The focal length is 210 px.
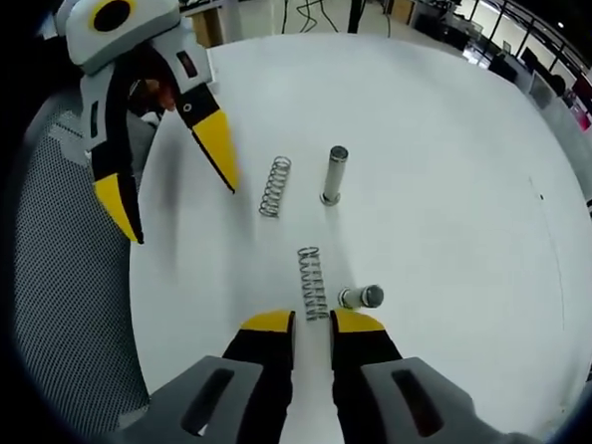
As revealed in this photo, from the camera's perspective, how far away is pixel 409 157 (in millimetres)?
191

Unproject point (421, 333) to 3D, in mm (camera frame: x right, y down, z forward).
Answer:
(97, 89, 127)

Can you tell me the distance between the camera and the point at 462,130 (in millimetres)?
213

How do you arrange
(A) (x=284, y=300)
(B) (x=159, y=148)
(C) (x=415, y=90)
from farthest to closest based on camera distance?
(C) (x=415, y=90) → (B) (x=159, y=148) → (A) (x=284, y=300)

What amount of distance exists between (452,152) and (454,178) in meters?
0.043

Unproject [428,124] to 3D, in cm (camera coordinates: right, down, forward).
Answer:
(16.9, -12.6, 21.3)

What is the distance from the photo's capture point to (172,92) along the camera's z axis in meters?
0.098

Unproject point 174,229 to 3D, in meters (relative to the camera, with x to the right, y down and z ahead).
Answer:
(-0.110, 0.007, 0.170)

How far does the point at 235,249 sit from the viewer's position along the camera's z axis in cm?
16.1

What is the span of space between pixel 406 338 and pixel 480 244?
4.91 inches

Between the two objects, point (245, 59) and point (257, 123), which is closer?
point (257, 123)

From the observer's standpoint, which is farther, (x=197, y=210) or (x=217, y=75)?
(x=217, y=75)

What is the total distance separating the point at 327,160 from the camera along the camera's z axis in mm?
191

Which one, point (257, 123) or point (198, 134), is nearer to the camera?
point (198, 134)

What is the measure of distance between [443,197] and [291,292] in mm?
169

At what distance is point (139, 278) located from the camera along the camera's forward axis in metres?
0.153

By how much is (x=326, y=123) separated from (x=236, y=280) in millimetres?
179

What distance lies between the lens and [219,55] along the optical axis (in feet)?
1.025

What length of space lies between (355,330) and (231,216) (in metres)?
0.131

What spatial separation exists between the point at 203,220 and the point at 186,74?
12.0 centimetres

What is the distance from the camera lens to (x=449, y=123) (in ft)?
0.711

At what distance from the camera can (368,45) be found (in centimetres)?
31.5

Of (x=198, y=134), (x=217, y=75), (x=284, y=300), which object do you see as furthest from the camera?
(x=217, y=75)
